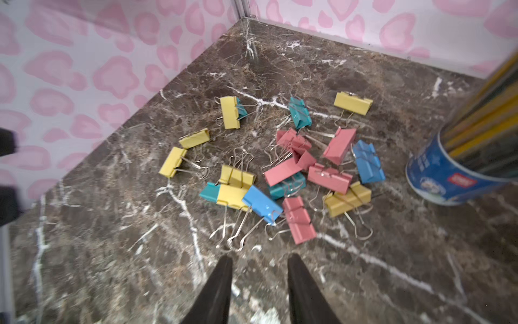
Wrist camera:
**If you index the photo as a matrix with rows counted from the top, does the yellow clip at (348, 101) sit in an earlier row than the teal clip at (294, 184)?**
yes

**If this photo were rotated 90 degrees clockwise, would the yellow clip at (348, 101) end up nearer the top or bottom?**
bottom

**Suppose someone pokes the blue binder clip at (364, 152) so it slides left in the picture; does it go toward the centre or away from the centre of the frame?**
toward the centre

